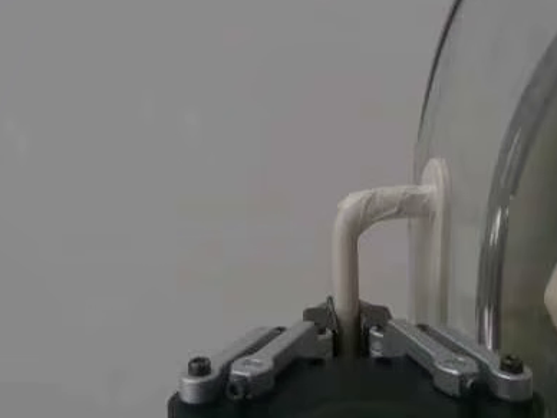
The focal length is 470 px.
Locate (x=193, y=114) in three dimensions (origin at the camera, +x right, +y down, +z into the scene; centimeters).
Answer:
(-9.8, -11.0, 55.4)

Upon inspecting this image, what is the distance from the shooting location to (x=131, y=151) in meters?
0.553

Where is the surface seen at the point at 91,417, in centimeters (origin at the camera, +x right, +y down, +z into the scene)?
(-20.8, 23.1, 54.4)

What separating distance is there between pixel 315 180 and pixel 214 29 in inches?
8.40

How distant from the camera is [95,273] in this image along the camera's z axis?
21.60 inches

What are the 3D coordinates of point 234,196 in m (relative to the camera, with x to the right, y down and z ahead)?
(-0.049, -0.015, 0.549)

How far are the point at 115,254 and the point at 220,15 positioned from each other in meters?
0.303

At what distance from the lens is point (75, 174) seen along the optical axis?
55.3 centimetres

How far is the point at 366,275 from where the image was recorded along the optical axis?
54.5 cm

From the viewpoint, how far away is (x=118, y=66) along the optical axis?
1.830ft

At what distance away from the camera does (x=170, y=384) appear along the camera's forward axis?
21.41 inches

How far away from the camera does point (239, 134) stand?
1.810 feet

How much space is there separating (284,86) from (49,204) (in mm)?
299

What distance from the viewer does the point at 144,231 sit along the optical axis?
1.802 ft

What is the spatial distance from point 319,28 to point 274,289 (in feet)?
1.019

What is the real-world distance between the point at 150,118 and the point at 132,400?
1.043 ft

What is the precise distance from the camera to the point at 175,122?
1.817ft

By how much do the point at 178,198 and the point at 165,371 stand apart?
19.4 cm
